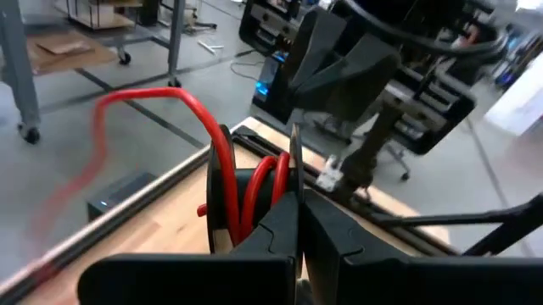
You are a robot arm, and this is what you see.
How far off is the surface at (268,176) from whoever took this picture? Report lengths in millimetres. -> Approx. 121 millimetres
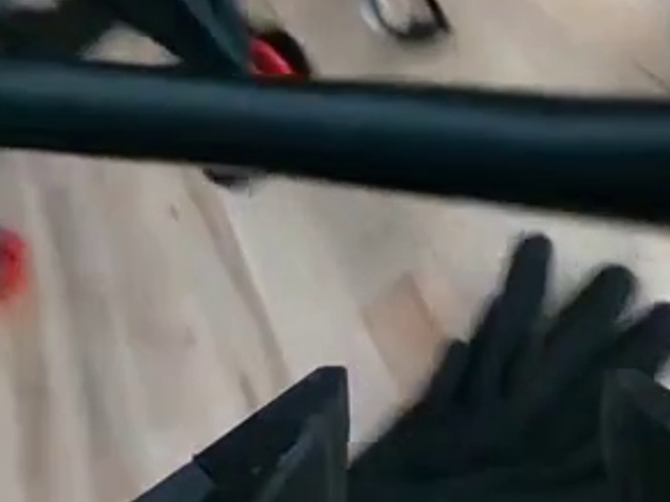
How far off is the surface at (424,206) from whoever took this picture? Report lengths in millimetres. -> Approx. 369 millimetres
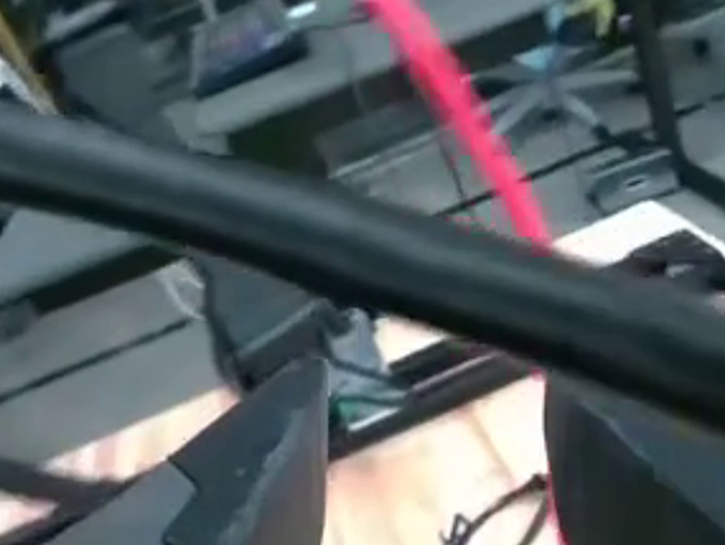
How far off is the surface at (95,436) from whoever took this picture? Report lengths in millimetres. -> Approx. 2444 millimetres
